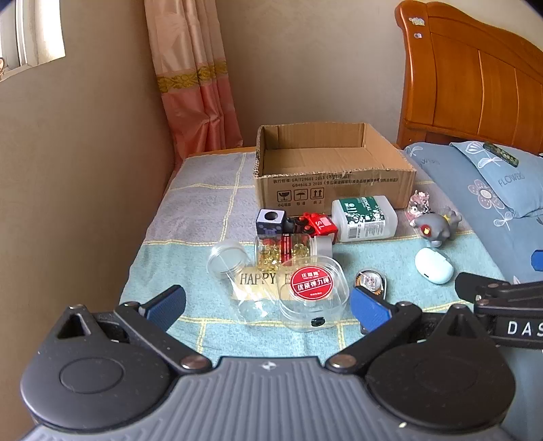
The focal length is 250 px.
**Question:** Is the open box at 334,180 less than 20 cm away from where the picture was taken?
[A] Yes
[B] No
**Answer:** B

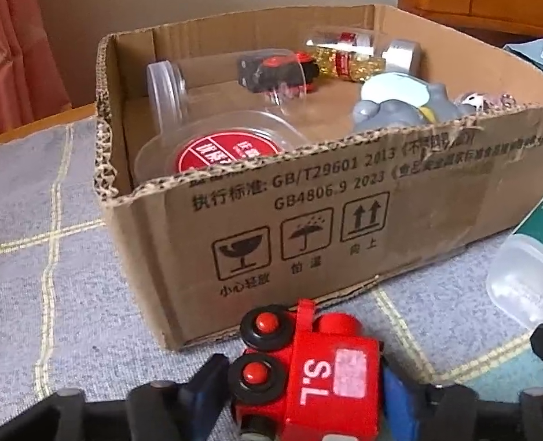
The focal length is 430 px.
**Question:** Is the cardboard box at 366,220 less than 30 cm away from where the picture was taken?
[A] No
[B] Yes
**Answer:** B

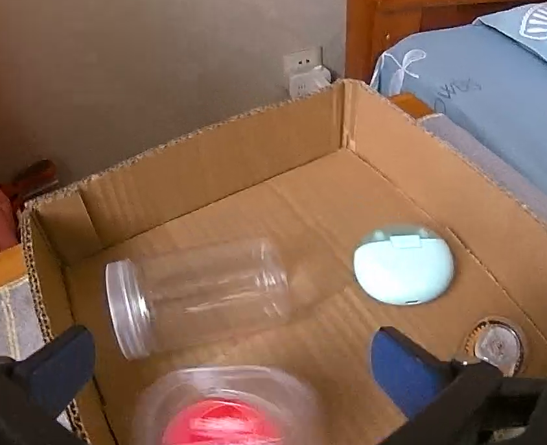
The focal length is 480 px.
**Question:** Is the cardboard box at 214,146 less than 50 cm away from where the picture was taken?
[A] Yes
[B] No
**Answer:** A

